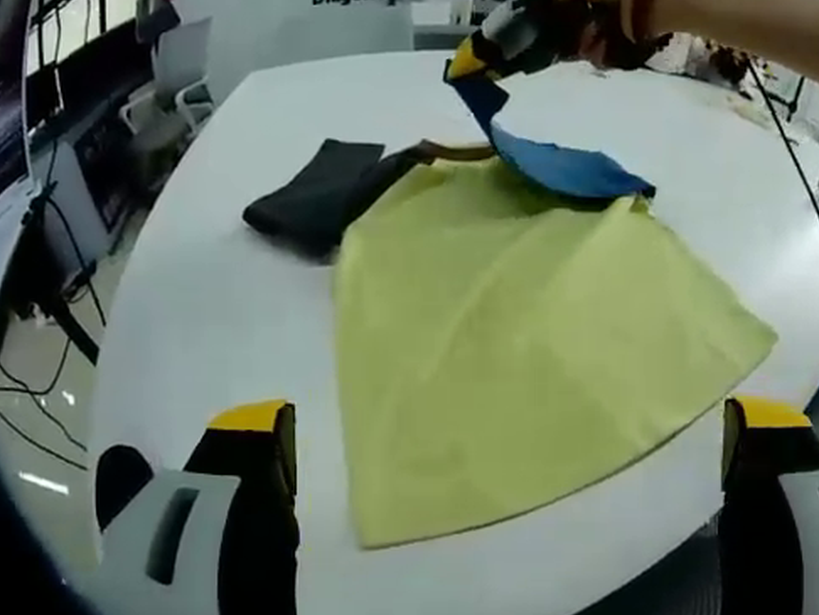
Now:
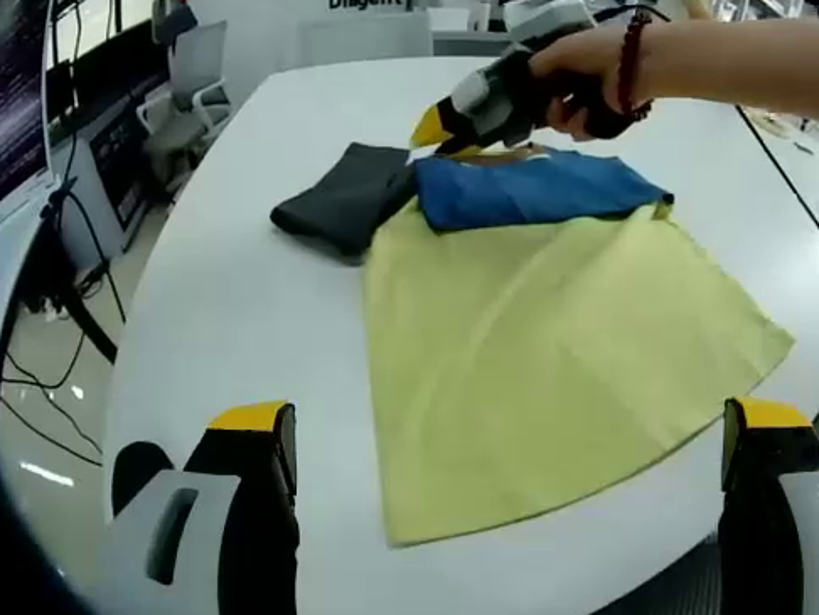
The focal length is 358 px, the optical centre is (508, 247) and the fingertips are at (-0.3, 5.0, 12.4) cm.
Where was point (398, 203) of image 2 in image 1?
[370, 199]
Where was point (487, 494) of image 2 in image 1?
[459, 496]
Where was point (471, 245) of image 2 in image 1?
[442, 241]
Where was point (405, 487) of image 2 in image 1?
[375, 489]
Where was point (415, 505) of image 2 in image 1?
[385, 507]
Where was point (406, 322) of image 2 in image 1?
[375, 322]
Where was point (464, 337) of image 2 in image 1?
[435, 337]
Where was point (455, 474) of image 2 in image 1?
[425, 476]
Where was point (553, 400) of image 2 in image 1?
[525, 399]
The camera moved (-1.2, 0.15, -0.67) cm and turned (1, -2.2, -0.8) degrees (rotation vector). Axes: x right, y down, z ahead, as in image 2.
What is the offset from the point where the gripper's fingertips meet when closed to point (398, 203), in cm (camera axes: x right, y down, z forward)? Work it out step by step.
In image 1: (370, 199)
Lens distortion: too large to triangulate
Depth ≈ 33.3 cm
Right of the camera ≈ -10.7 cm
Down from the camera ≈ -4.3 cm
From the fingertips = (right, down, depth) - fingertips = (-10.7, -4.3, 33.3) - (-0.3, 5.0, 12.4) = (-10.4, -9.3, 20.9) cm
Between the fingers? no
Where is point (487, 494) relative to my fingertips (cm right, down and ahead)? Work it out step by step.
In image 1: (459, 496)
Lens distortion: too large to triangulate
Depth ≈ 16.2 cm
Right of the camera ≈ -1.1 cm
Down from the camera ≈ 13.5 cm
From the fingertips = (right, down, depth) - fingertips = (-1.1, 13.5, 16.2) - (-0.3, 5.0, 12.4) = (-0.8, 8.5, 3.8) cm
Between the fingers? no
